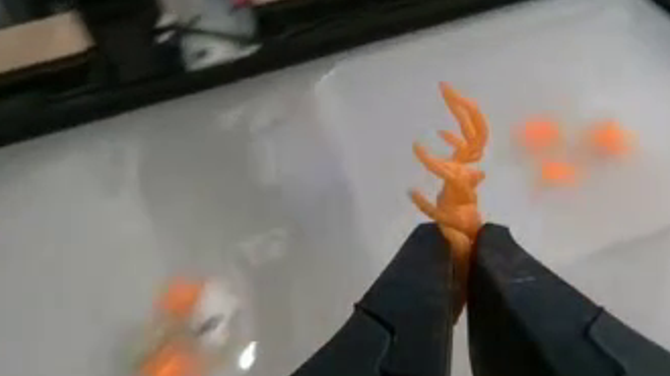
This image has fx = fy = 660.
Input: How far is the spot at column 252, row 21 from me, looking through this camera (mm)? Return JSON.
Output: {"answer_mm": 489}
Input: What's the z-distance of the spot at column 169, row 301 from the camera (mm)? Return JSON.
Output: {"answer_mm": 346}
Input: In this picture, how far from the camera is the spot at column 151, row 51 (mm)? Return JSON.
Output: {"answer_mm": 454}
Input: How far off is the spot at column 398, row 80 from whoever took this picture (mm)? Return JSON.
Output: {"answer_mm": 442}
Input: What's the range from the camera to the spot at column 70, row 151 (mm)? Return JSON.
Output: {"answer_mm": 461}
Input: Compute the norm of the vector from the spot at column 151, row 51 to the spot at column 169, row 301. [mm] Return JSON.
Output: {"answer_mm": 187}
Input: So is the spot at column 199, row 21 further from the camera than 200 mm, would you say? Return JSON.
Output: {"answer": true}
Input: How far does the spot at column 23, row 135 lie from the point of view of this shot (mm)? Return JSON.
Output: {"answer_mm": 477}
